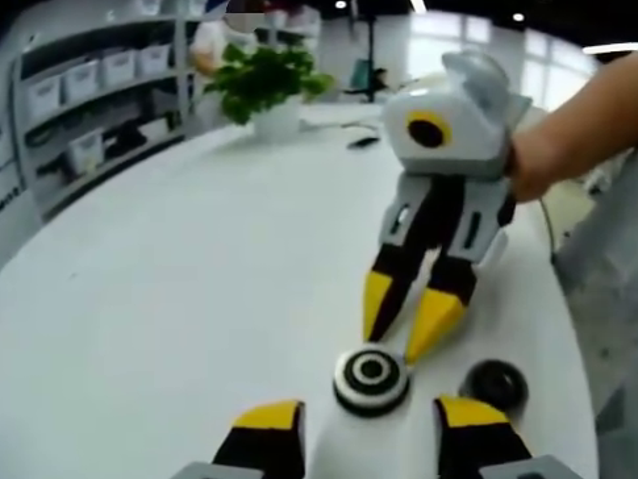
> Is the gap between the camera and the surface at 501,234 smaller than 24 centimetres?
yep
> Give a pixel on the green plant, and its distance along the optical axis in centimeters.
267,80, 64 centimetres
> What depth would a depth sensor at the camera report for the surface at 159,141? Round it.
200 centimetres from the camera.
